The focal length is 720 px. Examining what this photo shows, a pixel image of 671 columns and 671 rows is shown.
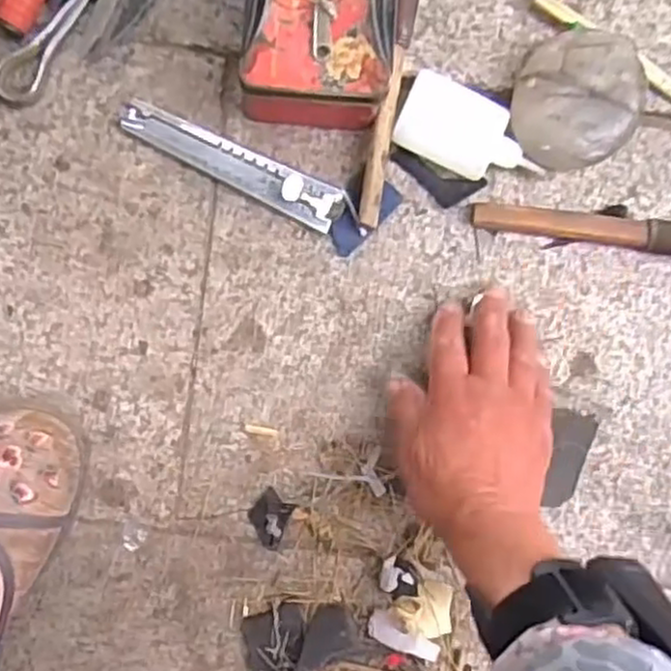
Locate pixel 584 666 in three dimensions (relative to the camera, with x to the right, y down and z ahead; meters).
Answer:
(0.098, 0.130, 0.280)

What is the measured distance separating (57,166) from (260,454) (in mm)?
220

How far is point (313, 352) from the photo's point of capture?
0.47m

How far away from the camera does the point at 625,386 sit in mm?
487

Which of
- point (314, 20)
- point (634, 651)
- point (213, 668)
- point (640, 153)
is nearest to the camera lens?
point (634, 651)

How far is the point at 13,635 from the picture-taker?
1.435 ft

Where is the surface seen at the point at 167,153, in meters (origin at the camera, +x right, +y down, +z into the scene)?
(-0.104, -0.111, 0.453)

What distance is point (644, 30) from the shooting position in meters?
0.49

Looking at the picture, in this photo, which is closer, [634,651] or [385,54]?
[634,651]

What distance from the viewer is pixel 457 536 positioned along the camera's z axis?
1.226 feet

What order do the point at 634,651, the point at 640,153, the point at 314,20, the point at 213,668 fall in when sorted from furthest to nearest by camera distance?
the point at 640,153 → the point at 213,668 → the point at 314,20 → the point at 634,651

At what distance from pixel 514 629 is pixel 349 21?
317 mm

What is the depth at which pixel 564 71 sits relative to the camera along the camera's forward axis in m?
0.46

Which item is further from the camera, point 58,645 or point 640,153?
point 640,153

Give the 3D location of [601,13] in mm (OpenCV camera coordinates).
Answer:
(165, -198, 486)

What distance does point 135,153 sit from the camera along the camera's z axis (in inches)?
18.07

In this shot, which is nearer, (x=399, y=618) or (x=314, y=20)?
(x=314, y=20)

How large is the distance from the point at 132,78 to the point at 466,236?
232 mm

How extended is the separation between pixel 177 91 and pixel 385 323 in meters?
0.20

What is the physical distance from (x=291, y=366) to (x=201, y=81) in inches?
7.33

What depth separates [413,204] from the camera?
47.7cm

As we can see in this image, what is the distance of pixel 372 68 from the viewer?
0.41m

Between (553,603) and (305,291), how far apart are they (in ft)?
0.79
